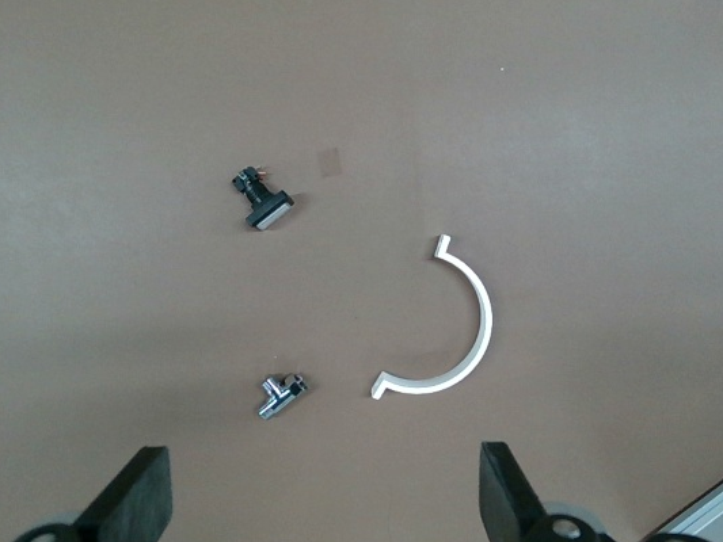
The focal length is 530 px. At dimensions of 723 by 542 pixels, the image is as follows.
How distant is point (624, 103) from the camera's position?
57.9 cm

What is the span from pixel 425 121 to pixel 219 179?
0.237 m

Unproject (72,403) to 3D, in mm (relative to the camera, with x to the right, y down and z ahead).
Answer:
(-327, 150, 595)

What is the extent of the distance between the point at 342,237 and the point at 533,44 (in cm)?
30.1

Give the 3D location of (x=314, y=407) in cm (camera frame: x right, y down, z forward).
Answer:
(-5.4, 15.4, 59.9)

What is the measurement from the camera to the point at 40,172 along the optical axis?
1.883ft

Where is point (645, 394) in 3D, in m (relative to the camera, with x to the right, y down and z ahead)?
(0.326, 0.143, 0.605)

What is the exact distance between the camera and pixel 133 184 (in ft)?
1.892

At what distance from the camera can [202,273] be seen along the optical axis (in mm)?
585

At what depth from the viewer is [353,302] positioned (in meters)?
0.590

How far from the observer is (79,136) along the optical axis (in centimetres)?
57.1

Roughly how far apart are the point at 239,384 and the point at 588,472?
414 mm

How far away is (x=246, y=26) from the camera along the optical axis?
1.854 ft

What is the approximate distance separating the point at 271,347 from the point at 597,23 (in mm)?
511

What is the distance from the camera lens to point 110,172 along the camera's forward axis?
0.575m

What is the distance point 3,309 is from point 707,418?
812mm

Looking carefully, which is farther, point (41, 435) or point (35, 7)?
point (41, 435)

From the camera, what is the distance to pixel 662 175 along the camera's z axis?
586 mm

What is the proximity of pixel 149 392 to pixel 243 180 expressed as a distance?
262 millimetres
